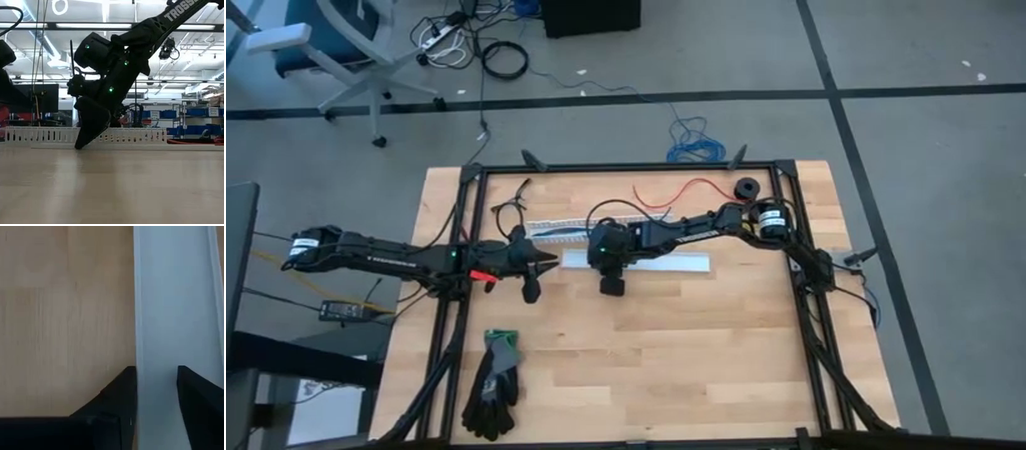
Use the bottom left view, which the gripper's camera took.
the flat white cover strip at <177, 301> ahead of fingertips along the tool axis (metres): 0.019
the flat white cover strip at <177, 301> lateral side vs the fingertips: right
